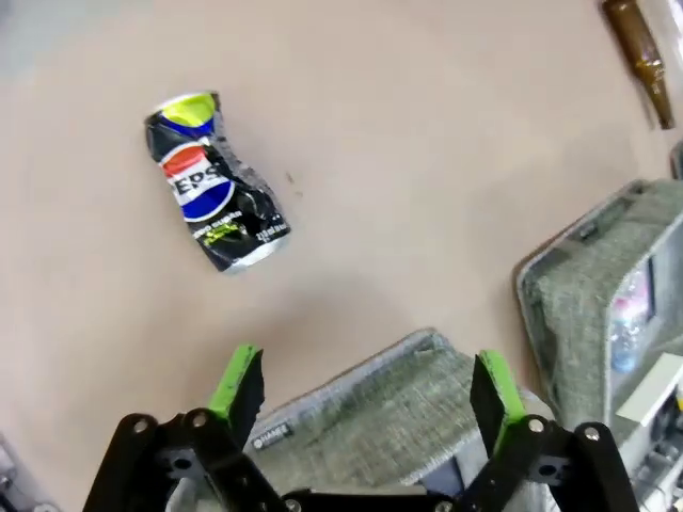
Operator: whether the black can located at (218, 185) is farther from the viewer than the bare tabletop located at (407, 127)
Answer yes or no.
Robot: No
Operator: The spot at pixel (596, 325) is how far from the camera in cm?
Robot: 24.8
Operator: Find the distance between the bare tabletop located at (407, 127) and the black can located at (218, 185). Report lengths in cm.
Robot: 15.7
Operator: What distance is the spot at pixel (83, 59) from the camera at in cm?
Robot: 21.7
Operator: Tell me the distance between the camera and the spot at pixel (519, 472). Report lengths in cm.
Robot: 7.5
